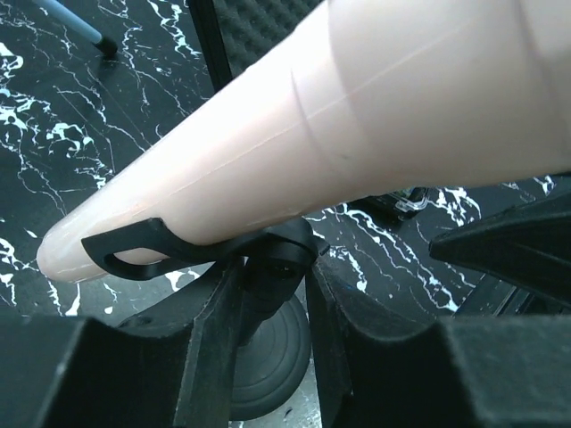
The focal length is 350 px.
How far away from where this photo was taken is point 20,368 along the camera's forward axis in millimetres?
31

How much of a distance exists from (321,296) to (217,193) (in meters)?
0.04

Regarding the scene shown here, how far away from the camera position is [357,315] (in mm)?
78

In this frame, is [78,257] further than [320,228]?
No

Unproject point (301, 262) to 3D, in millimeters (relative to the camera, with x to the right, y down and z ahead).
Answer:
(8, 16, 121)

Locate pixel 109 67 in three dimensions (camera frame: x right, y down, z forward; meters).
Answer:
(-0.197, -0.174, 0.403)

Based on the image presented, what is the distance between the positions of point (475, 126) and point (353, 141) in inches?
0.89

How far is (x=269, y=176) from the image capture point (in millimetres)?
87

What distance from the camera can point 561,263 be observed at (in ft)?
0.49

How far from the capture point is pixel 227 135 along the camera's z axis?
89 mm

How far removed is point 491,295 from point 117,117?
43.7cm

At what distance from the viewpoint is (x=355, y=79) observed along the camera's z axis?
2.66 inches

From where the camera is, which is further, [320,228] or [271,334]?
[320,228]

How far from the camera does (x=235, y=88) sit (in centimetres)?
9.0

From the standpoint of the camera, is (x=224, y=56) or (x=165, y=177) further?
(x=224, y=56)

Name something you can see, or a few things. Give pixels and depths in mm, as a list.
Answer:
- post (268,285): 134 mm
- microphone (357,117): 70 mm

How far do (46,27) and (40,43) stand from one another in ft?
0.10

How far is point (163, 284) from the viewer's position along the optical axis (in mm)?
294
